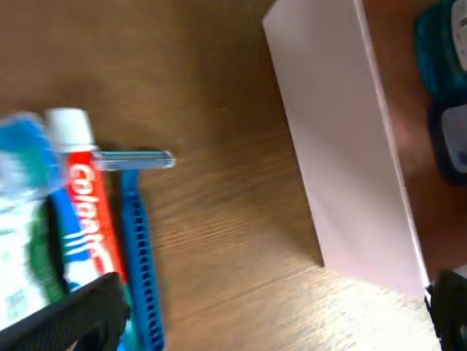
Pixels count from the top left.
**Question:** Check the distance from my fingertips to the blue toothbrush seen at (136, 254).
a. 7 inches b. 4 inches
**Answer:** b

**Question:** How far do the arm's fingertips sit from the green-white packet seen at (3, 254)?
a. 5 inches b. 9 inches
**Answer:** a

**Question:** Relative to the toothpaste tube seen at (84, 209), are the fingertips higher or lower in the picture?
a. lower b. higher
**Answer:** a

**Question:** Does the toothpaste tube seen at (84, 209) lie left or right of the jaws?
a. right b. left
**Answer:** b

